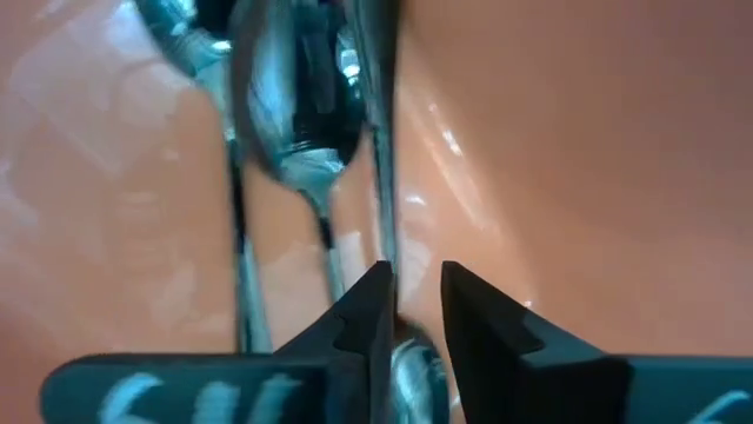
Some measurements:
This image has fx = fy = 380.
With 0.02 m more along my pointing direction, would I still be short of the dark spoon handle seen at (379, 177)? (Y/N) Y
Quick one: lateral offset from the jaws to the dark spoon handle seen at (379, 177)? left by 1.1 cm
